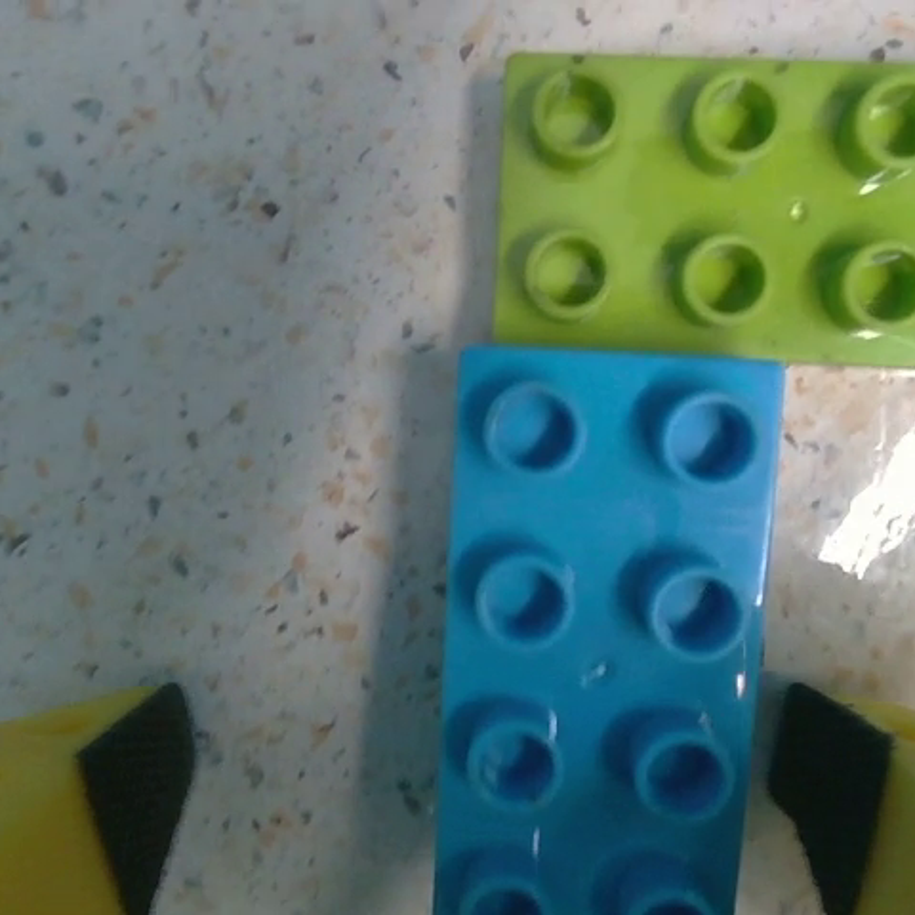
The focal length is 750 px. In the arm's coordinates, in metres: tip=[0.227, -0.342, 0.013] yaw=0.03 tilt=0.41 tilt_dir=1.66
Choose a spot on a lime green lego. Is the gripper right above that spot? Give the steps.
Lime green lego: pixel (847, 214)
Spot straight below the gripper: (486, 729)
Offset right in the picture ≈ 0.038 m
Offset up in the picture ≈ 0.060 m
Picture right, in the arm's axes = (cos(yaw), sin(yaw)) = (cos(0.03), sin(0.03)) = (1.000, 0.030)
Picture up, in the arm's axes = (-sin(yaw), cos(yaw)) = (-0.030, 1.000)
Move = offset right · picture right + offset up · picture up = 0.038 · (1.000, 0.030) + 0.060 · (-0.030, 1.000) = (0.036, 0.061) m
New position = tip + move = (0.227, -0.342) + (0.036, 0.061) = (0.263, -0.281) m
Distance to move = √(0.036² + 0.061²) = 0.071 m
Lined up (within 0.02 m)? 0.071 ≥ 0.02, so no
